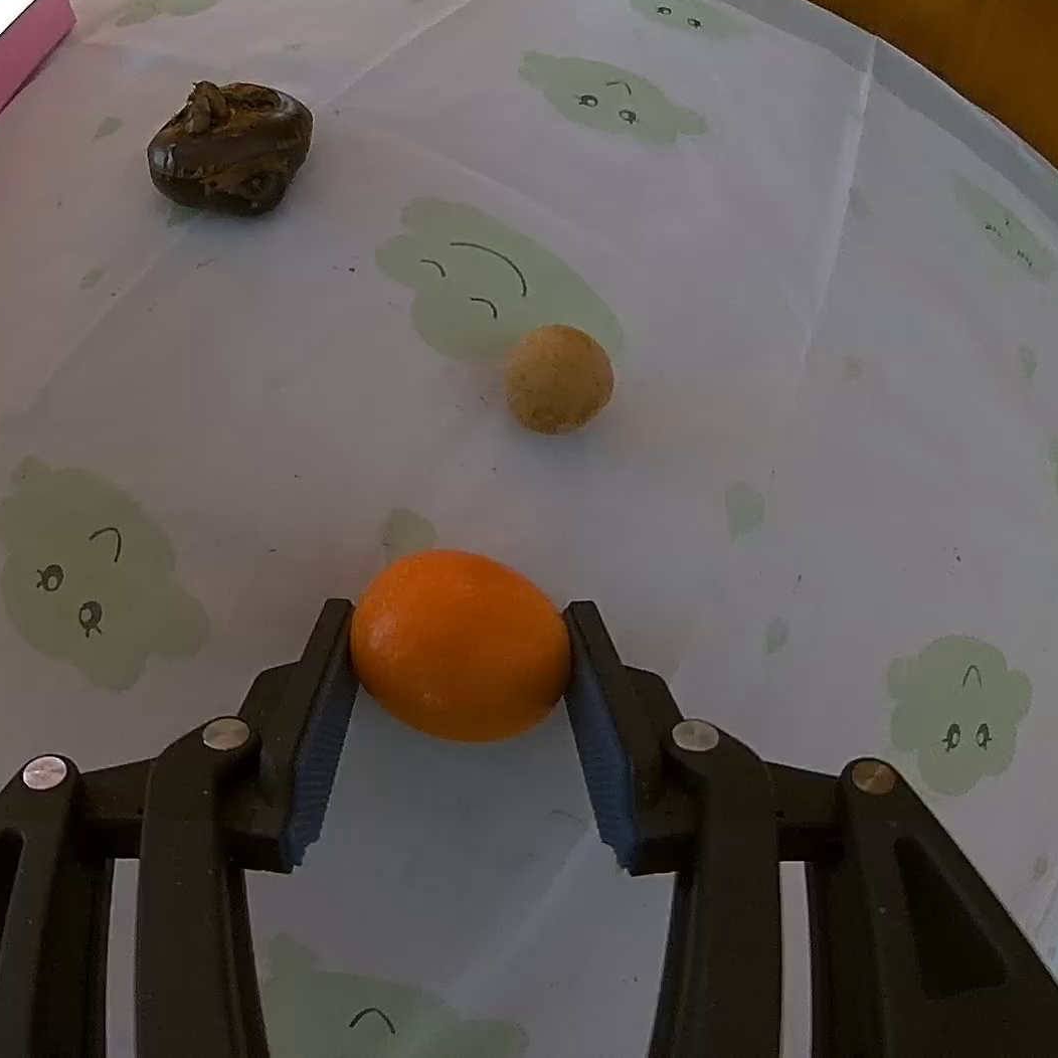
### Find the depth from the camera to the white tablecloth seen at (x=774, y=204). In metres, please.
It's about 0.170 m away.

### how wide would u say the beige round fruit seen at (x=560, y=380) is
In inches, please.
About 0.9 in.

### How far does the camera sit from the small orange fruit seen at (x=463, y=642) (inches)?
Close to 3.9 in.

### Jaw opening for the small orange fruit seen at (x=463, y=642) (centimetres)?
4.0 cm

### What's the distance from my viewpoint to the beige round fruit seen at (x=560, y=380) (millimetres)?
Roughly 126 mm from the viewpoint.

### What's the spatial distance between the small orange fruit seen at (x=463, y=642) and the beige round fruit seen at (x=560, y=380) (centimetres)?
It comes to 5.7 cm.

